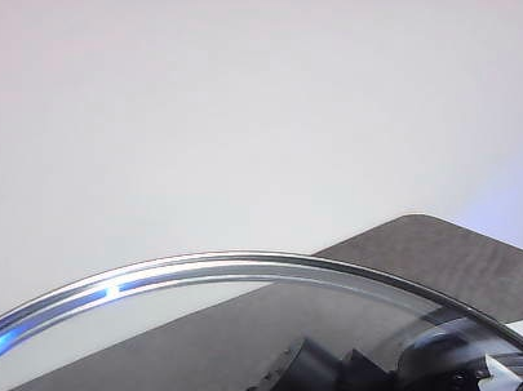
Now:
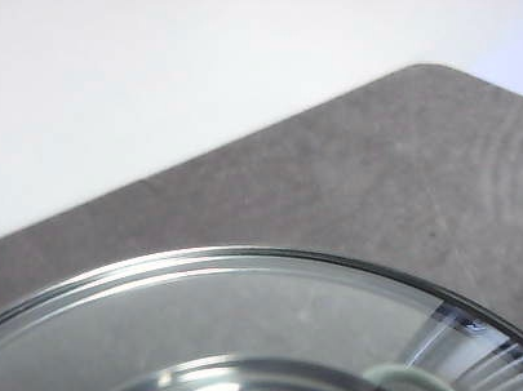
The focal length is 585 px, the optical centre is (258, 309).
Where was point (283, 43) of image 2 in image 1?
[297, 208]
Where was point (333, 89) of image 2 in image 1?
[339, 236]
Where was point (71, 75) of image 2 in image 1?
[151, 238]
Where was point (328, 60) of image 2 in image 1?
[333, 216]
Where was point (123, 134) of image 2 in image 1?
hidden
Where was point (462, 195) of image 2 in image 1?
hidden
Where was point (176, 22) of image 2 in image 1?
[220, 201]
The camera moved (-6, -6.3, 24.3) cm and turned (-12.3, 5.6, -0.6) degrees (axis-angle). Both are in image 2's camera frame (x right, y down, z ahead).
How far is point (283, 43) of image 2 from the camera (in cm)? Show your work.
Same point in image 1: (297, 208)
Lens distortion: small
Without the rotation = (297, 208) rotated by (12.3, -5.6, 0.6) degrees = (242, 72)
Disparity in x = 242 - 283 = -41 px
Pixels from centre = 242 - 258 = -16 px
Depth = (focal length * move right - pixels from centre * move ahead) / disparity = (585 * (-6) - (-16) * 24.3) / (-41) = (-3510 - (-388.8)) / (-41) = -3121.2 / (-41) = 76.1 cm
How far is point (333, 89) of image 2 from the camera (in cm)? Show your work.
Same point in image 1: (339, 236)
Lens distortion: small
Without the rotation = (339, 236) rotated by (12.3, -5.6, 0.6) degrees = (285, 105)
Disparity in x = 285 - 333 = -48 px
Pixels from centre = 285 - 258 = 27 px
Depth = (focal length * move right - pixels from centre * move ahead) / disparity = (585 * (-6) - 27 * 24.3) / (-48) = (-3510 - 656.1) / (-48) = -4166.1 / (-48) = 86.8 cm
